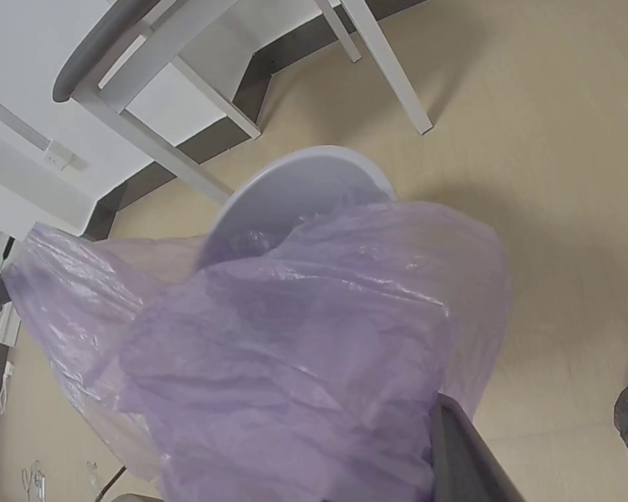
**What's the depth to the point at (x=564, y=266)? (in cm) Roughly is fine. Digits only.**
33

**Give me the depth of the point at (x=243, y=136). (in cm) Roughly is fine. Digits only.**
91

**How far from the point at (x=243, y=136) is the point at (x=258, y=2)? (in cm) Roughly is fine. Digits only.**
38

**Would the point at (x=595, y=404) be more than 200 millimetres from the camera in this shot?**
yes

